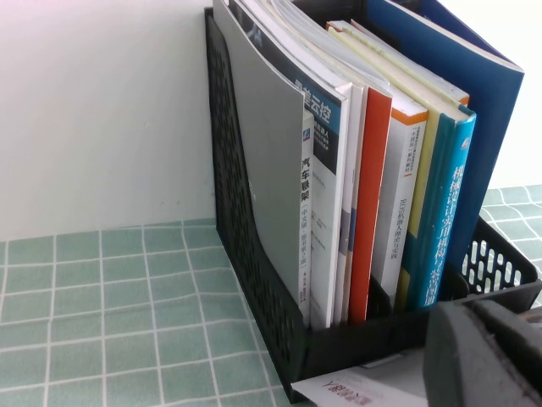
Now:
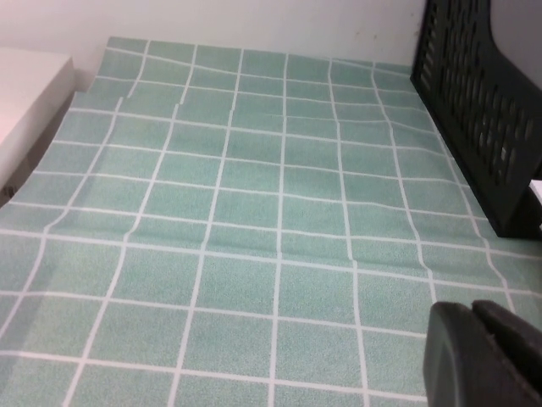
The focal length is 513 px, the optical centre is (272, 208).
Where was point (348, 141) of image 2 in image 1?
[163, 328]
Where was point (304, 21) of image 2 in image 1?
[110, 202]
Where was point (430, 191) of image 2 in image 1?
[236, 367]
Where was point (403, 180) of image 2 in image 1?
[213, 360]
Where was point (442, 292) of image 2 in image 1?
out of view
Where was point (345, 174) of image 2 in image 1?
[162, 369]
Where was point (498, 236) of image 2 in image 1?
[290, 403]
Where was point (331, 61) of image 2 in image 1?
[143, 228]
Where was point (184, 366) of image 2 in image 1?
out of view
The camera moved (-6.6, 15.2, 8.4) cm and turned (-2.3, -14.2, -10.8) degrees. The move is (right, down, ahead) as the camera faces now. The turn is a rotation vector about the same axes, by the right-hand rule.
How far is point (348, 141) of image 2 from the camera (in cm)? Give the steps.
In image 1: (163, 328)
Lens distortion: small
Corrected for the turn = (163, 328) rotated by (2.3, 14.2, 10.8) degrees = (274, 294)
Parallax in y = 294 - 141 = 153 px
Pixels from centre = 294 - 208 = 86 px
Depth = (focal length * move down - pixels from centre * move ahead) / parallax = (513 * 15.2 - 86 * 8.4) / 153 = (7797.6 - 722.4) / 153 = 7075.2 / 153 = 46.2 cm
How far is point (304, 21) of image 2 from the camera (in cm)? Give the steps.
In image 1: (110, 202)
Lens distortion: small
Corrected for the turn = (110, 202) rotated by (2.3, 14.2, 10.8) degrees = (247, 165)
Parallax in y = 165 - 21 = 144 px
Pixels from centre = 165 - 208 = -43 px
Depth = (focal length * move down - pixels from centre * move ahead) / parallax = (513 * 15.2 - (-43) * 8.4) / 144 = (7797.6 - (-361.2)) / 144 = 8158.8 / 144 = 56.7 cm
